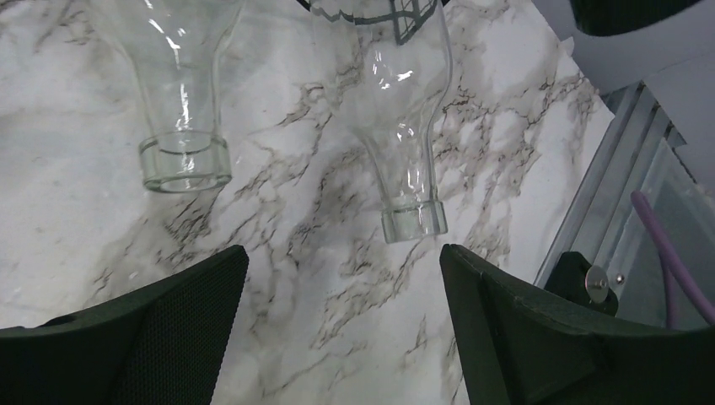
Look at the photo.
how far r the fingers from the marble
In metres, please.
0.075

